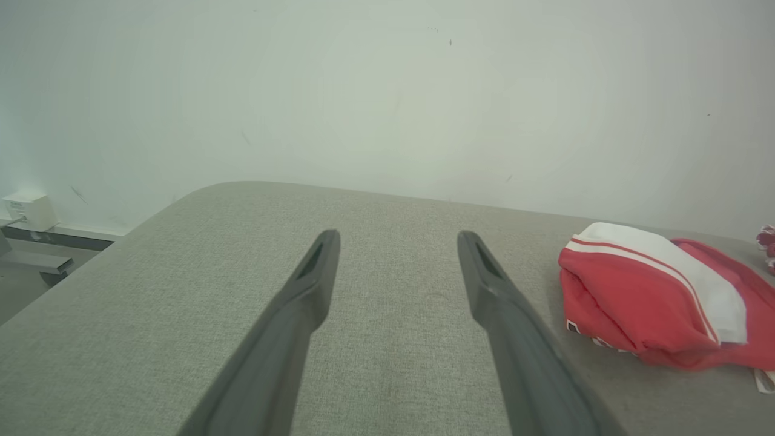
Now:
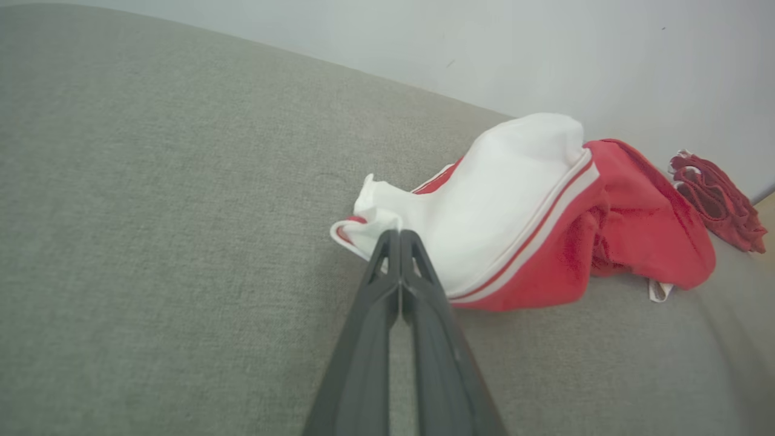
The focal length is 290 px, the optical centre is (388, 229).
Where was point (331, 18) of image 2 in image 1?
[408, 160]
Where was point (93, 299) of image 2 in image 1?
[301, 395]
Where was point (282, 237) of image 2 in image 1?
[411, 347]
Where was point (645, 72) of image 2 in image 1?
[707, 152]
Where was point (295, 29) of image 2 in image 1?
[381, 172]
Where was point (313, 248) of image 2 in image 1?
[434, 355]
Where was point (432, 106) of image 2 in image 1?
[502, 223]
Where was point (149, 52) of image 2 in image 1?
[300, 213]
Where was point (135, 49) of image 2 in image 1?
[291, 212]
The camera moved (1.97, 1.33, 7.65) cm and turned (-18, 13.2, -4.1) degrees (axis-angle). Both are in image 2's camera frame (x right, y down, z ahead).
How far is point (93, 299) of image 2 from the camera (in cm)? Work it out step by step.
In image 1: (301, 395)
Lens distortion: too large to triangulate
Estimated depth ~ 11.9 cm
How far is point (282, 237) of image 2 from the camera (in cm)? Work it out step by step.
In image 1: (411, 347)
Lens distortion: small
Corrected for the turn = (411, 347) rotated by (18, -13.2, 4.1) degrees = (339, 249)
Shift in x = 339 - 282 = 57 px
Pixels from centre = 339 - 388 = -49 px
Depth = (focal length * move right - pixels from centre * move ahead) / shift = (290 * 1.97 - (-49) * 7.65) / 57 = (571.3 - (-374.85)) / 57 = 946.15 / 57 = 16.6 cm
